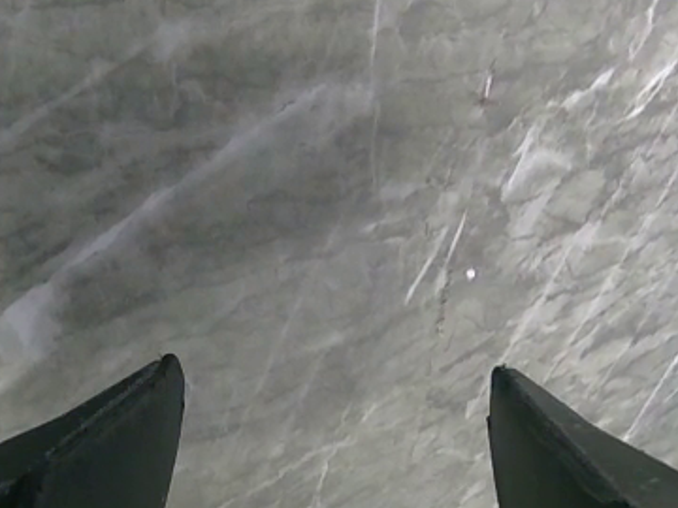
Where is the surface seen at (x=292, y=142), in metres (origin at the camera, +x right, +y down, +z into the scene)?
(-0.010, -0.025, 0.170)

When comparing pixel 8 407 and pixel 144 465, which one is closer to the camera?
pixel 144 465

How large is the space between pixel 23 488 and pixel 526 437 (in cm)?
7.4

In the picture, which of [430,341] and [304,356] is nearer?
[304,356]

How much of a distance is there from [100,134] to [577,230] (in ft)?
0.49

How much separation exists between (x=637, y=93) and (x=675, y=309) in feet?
0.35

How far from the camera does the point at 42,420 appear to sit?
0.17 m

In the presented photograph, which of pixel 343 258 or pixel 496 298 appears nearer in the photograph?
pixel 343 258

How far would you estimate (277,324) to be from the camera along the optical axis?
192mm

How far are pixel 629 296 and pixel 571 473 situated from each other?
0.628ft

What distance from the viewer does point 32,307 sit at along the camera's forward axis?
0.16m

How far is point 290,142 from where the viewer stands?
0.17m

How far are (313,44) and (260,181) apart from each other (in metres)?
0.03

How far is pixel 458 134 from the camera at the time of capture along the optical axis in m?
0.19

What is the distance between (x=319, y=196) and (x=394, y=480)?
4.58 inches

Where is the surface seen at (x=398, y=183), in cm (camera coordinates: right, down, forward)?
(1.5, -1.8, 19.0)

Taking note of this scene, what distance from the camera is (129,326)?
0.561 ft

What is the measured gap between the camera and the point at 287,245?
0.597 ft

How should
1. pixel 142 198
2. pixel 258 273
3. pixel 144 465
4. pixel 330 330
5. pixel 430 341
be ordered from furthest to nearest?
pixel 430 341 → pixel 330 330 → pixel 258 273 → pixel 142 198 → pixel 144 465

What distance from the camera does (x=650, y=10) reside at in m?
0.20

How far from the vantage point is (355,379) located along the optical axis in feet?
0.71

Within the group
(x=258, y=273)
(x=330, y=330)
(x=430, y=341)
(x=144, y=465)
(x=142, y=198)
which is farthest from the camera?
(x=430, y=341)

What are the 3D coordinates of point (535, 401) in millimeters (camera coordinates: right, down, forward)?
(33, 25, 120)
